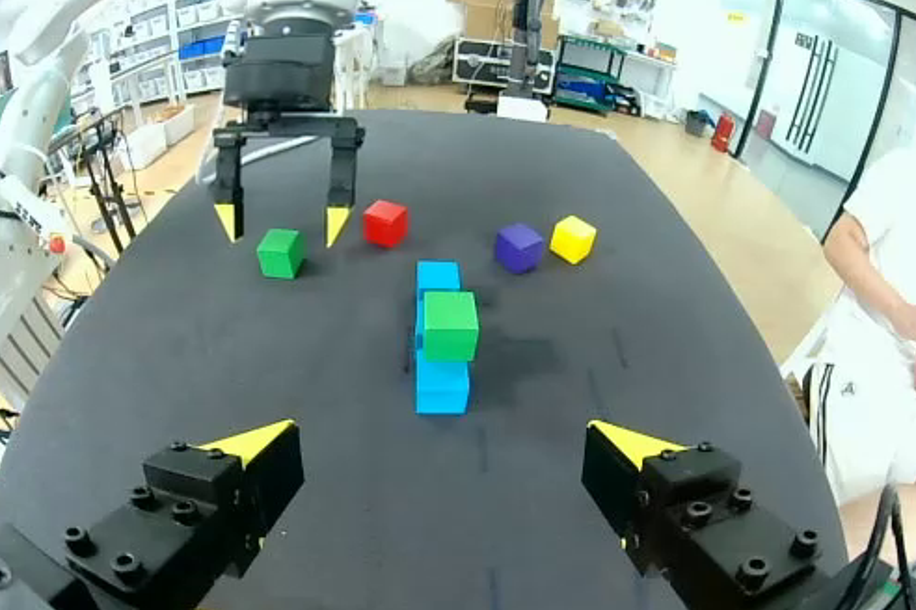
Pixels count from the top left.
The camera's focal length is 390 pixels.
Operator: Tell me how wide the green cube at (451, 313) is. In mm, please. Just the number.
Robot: 28
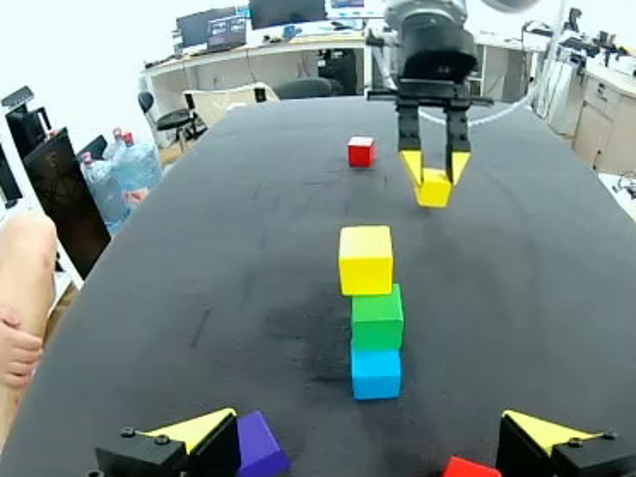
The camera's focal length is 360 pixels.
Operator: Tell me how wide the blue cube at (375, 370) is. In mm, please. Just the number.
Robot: 29
